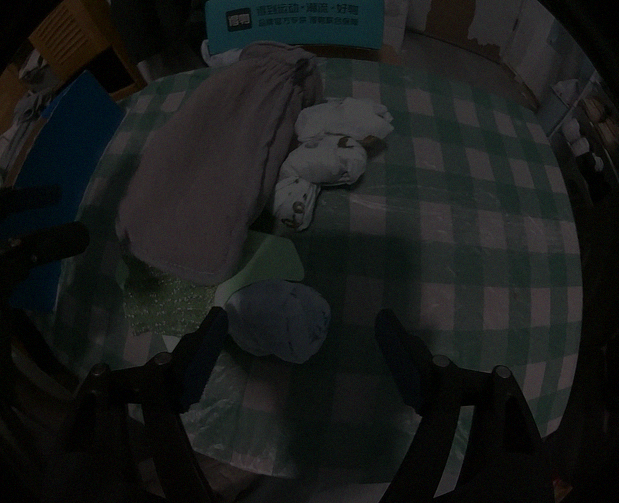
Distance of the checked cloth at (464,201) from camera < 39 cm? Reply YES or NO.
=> YES.
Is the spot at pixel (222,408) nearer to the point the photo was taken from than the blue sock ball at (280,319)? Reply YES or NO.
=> NO.
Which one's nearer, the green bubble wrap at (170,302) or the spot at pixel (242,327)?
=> The spot at pixel (242,327) is in front.
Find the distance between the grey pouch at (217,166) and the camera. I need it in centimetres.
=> 13.8 cm.
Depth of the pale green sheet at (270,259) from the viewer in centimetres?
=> Somewhere near 17.4 cm.
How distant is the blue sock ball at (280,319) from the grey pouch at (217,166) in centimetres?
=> My estimate is 10.0 cm.
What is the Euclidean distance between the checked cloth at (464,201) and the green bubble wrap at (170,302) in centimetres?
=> Estimated: 25.1 cm.
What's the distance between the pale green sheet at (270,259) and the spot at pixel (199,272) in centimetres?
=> Best guess: 5.9 cm.
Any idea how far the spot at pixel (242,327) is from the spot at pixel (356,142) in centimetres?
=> 14.4 cm
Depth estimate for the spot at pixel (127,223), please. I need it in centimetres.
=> Roughly 13.0 cm from the viewpoint.
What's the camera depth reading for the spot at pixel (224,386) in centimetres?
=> The depth is 14.1 cm.
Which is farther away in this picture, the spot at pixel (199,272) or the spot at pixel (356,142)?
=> The spot at pixel (356,142) lies farther out.
